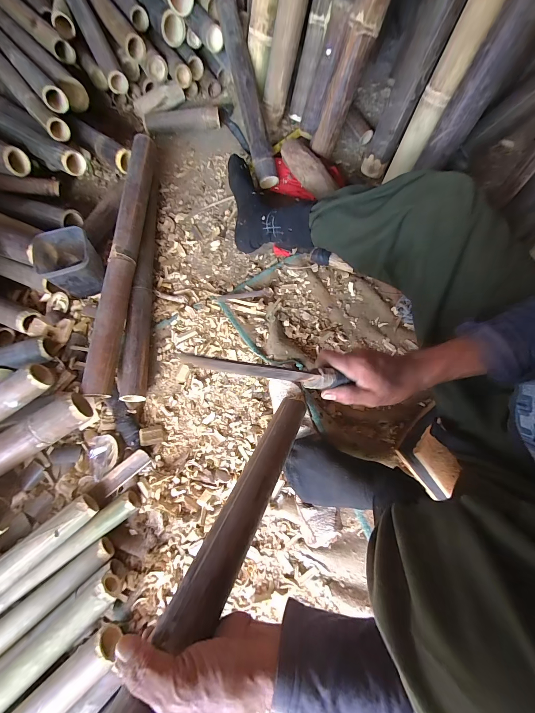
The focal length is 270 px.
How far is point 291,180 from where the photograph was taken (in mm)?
738

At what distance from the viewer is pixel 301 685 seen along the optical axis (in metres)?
0.226

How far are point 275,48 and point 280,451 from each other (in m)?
0.946

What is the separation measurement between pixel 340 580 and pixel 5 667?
54.6 cm

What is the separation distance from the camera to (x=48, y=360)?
62.4 cm

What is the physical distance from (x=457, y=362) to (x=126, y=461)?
59.2cm

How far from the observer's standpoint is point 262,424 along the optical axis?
580mm

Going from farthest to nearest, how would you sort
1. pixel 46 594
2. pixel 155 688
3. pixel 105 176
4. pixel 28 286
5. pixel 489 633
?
pixel 105 176, pixel 28 286, pixel 46 594, pixel 155 688, pixel 489 633

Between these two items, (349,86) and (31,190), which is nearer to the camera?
(349,86)

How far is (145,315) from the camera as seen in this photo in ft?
2.047

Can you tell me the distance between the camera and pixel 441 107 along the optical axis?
57.3 centimetres

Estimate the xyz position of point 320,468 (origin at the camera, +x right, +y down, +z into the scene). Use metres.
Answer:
(0.091, 0.192, 0.468)

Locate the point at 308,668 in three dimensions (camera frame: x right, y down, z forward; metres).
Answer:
(0.035, 0.266, 0.233)

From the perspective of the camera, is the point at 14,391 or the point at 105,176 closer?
the point at 14,391

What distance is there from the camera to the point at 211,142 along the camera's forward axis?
32.41 inches

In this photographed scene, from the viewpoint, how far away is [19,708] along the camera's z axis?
0.387 metres

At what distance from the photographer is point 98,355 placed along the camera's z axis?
54.1 cm

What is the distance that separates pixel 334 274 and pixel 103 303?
0.530m

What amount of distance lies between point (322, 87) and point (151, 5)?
22.51 inches

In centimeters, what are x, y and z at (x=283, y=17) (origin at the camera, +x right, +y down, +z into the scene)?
(3.8, -79.5, 64.0)

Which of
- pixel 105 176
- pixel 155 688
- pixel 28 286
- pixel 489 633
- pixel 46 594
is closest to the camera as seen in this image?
pixel 489 633

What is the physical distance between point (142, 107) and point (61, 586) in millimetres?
1214

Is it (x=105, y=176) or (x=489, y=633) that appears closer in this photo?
(x=489, y=633)
